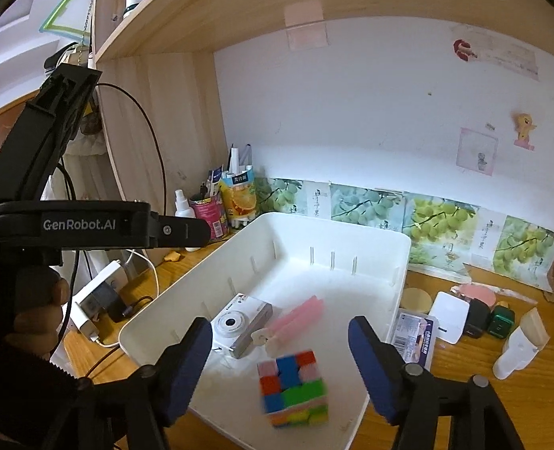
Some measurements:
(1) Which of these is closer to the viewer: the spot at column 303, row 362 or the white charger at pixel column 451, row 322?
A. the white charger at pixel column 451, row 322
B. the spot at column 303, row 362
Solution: B
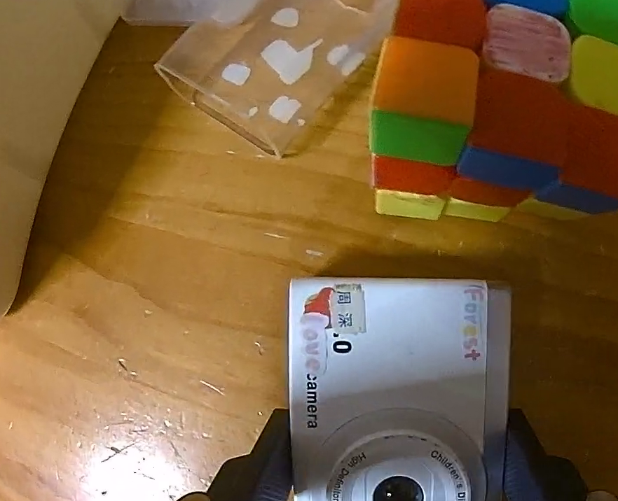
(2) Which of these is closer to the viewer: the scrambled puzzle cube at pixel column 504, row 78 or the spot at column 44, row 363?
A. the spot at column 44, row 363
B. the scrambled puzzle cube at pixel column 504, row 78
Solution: B
